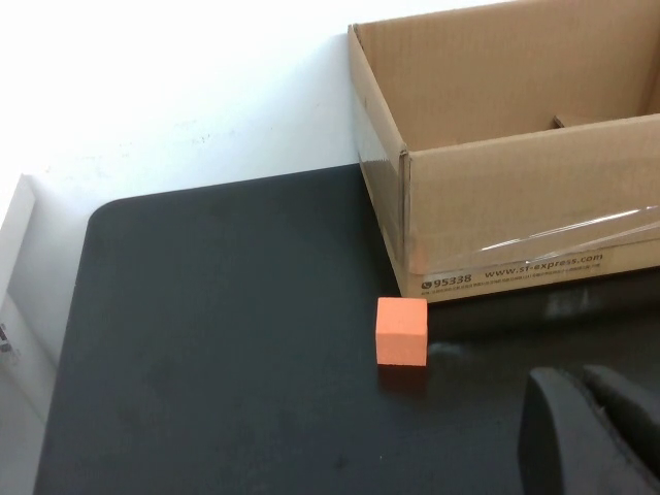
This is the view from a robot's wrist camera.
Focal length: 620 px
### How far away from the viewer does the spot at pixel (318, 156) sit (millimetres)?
669 mm

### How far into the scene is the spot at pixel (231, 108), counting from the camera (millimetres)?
619 mm

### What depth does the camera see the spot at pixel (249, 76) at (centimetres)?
60.0 cm

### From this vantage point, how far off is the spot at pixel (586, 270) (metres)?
0.503 m

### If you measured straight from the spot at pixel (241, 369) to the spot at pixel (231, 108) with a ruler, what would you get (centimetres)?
27.3 cm

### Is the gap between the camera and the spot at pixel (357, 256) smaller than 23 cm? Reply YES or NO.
NO

